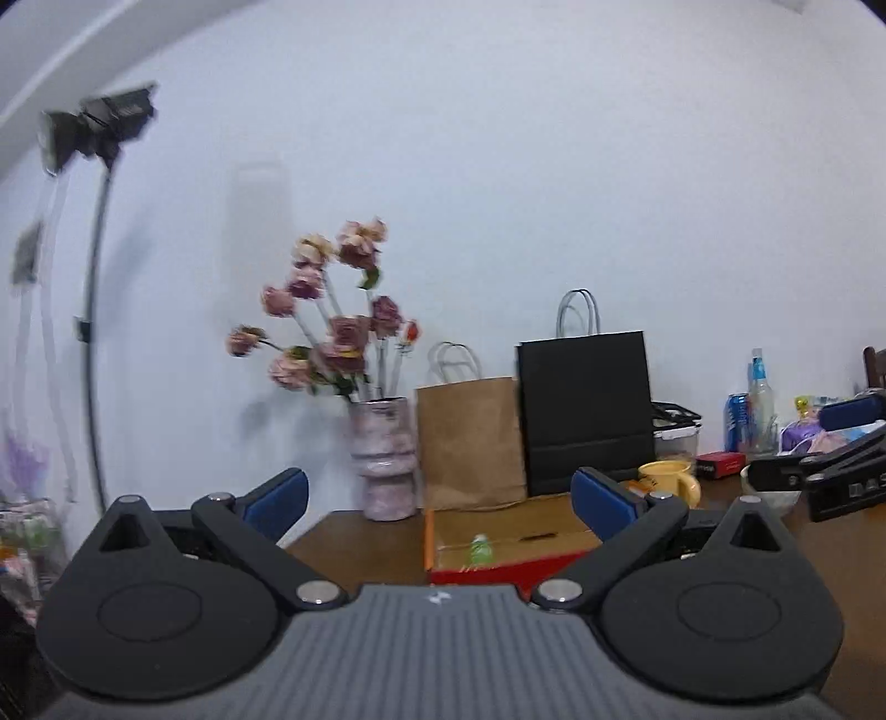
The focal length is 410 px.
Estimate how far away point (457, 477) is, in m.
0.80
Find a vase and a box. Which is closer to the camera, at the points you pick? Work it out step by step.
Vase: pixel (382, 443), depth: about 76.6 cm
Box: pixel (536, 536), depth: about 59.7 cm
Compare the depths: 59.7 < 76.6
Closer: box
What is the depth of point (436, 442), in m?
0.83
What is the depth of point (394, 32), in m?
0.93
